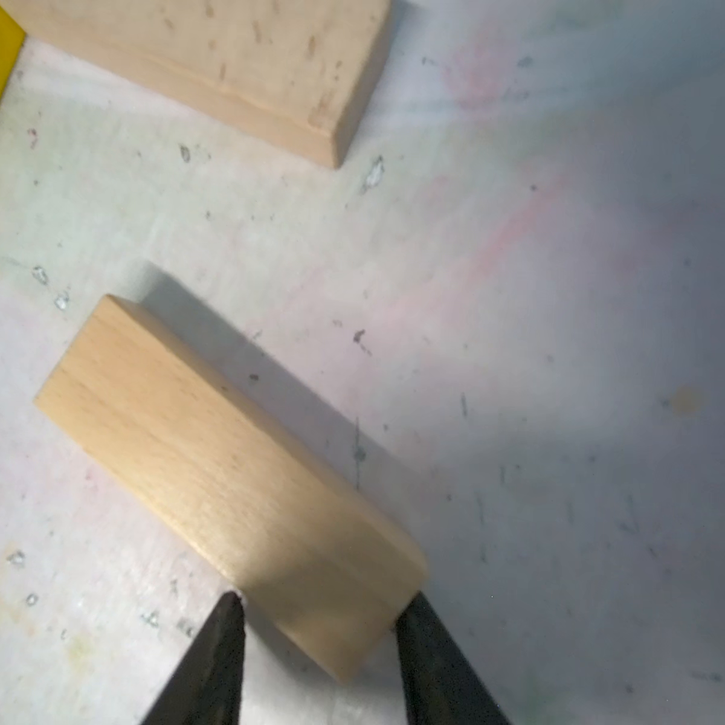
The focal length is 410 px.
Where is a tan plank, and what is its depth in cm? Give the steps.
Location: (322, 562)
Edge pixels: (72, 345), (391, 624)
Span in pixels = √((391 − 72)² + (624 − 345)²) = 424 px
True span ≈ 8.8 cm
Distance from the camera = focal length × true span / span in pixels = 410 × 8.8 / 424 = 8.5 cm
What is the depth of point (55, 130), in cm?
10.9
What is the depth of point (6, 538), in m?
0.110
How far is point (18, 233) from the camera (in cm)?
11.0
